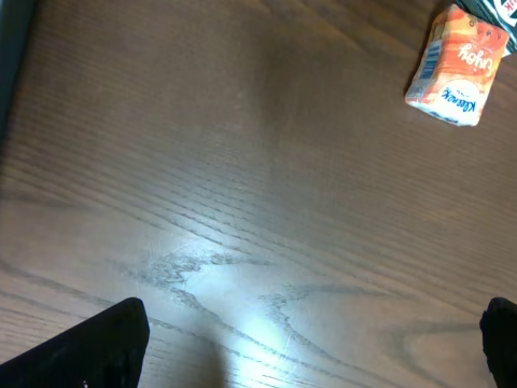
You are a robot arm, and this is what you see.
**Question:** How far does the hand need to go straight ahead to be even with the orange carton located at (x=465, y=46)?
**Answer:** approximately 19.9 cm

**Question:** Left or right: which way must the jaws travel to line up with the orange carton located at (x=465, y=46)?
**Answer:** right

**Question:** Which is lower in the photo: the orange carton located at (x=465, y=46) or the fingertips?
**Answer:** the fingertips

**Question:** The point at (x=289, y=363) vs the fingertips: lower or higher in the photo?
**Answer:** lower

